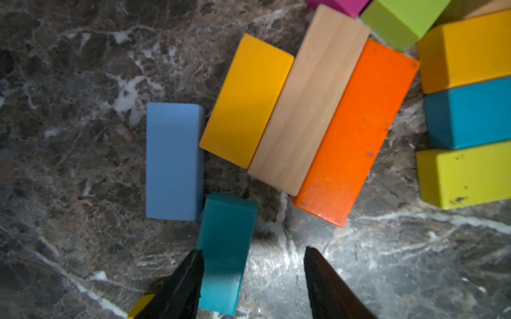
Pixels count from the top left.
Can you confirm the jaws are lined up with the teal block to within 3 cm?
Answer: yes
